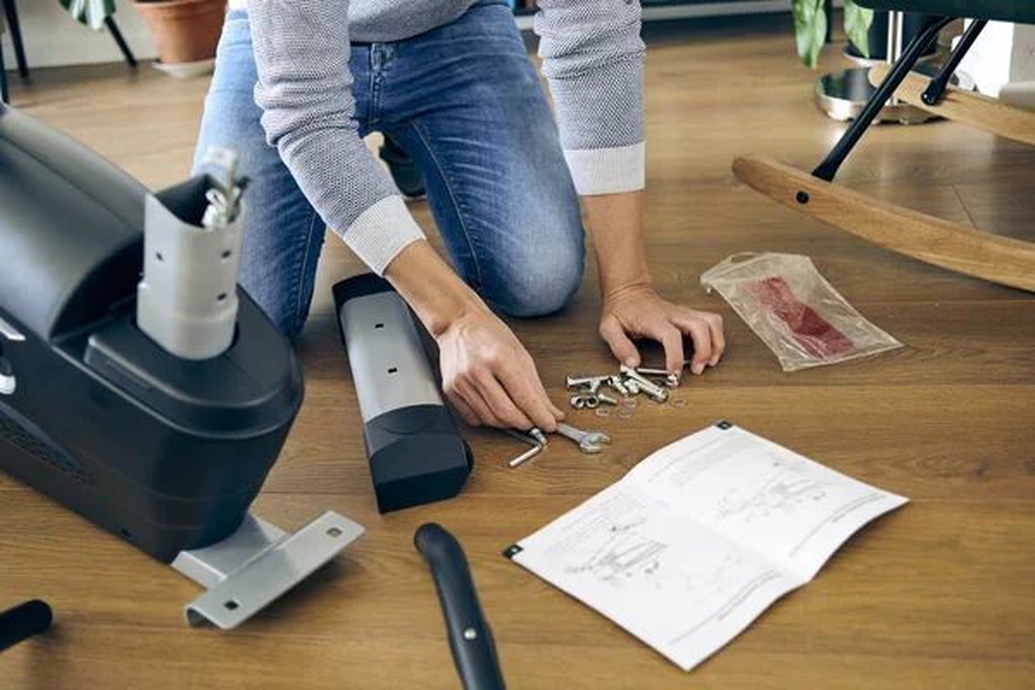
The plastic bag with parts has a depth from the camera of 5.5 feet.
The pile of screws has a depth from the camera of 5.1 feet.
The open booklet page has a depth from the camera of 4.3 feet.
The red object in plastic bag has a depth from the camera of 5.4 feet.
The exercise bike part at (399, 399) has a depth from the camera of 4.7 feet.
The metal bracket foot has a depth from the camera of 4.3 feet.
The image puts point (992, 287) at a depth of 5.6 feet.
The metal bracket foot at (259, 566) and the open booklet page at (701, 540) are 1.1 feet apart.
